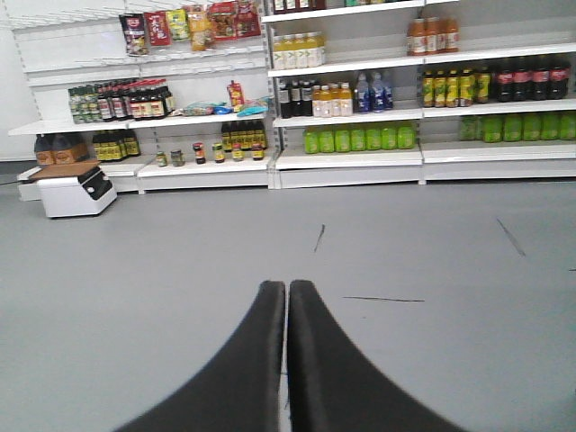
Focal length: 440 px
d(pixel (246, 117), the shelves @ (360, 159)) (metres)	0.75
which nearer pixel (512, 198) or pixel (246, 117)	pixel (512, 198)
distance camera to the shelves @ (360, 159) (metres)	2.73
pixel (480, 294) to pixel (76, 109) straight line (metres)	2.73
